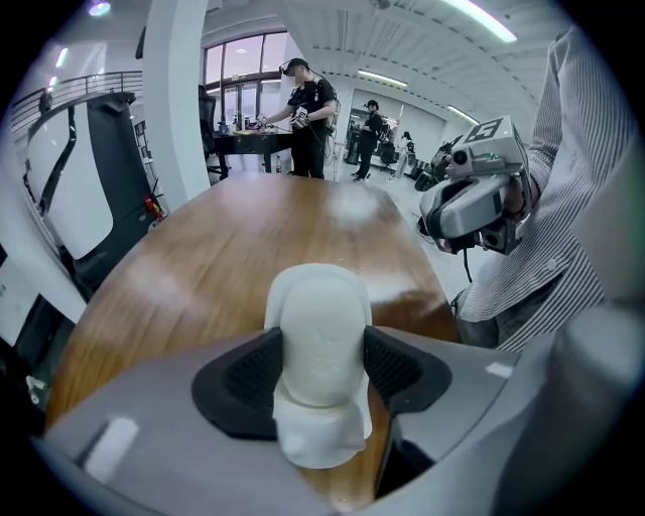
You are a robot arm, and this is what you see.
Q: Checking: how far is the point @ (x=320, y=334) from my camera right now in millimeters? Answer in a sentence.
A: The point @ (x=320, y=334) lies at roughly 89 mm from the camera.
Q: Range to the surface at (x=231, y=161) in millimeters? Answer in a sentence.
A: From the viewpoint of this photo, the surface at (x=231, y=161) is 1172 mm away.
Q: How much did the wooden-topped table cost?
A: The photo can't show what the table cost.
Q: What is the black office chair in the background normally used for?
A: Sitting on
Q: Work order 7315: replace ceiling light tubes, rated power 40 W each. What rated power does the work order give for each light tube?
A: The work order gives a rated power of 40 W for each tube.
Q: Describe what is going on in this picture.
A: A gripper with black jaws holds a smooth white object over a wooden table, while a person in a striped shirt holds a grey device at the right and people in dark clothes stand in the background of a bright indoor space.
Q: Depth of the surface at (x=309, y=186) from the viewer in millimeters? Answer in a sentence.
A: The surface at (x=309, y=186) lies at roughly 462 mm from the camera.
